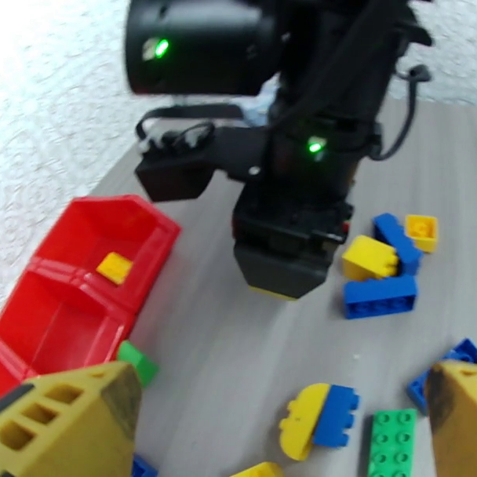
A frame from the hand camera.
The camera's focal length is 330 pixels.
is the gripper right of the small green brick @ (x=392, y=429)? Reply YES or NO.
NO

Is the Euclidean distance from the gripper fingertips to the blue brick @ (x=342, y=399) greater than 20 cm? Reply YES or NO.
NO

